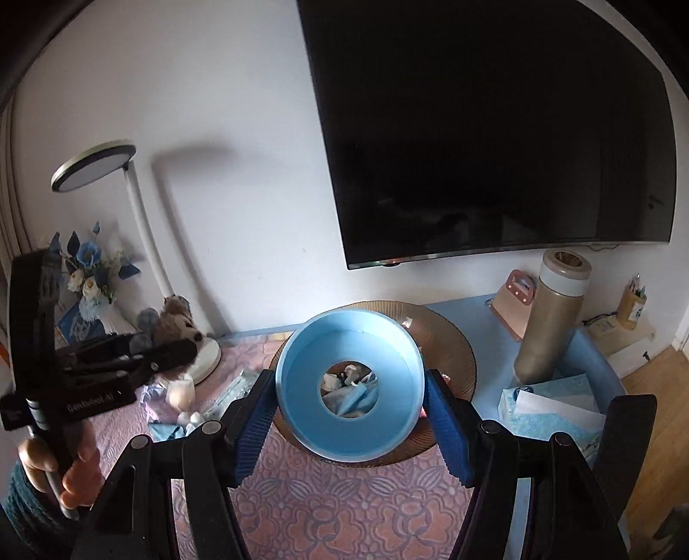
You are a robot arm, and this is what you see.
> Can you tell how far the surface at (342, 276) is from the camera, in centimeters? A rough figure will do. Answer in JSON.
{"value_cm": 50}
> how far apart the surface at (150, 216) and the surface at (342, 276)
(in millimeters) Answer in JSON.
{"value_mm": 415}
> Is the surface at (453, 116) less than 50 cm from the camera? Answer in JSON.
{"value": true}
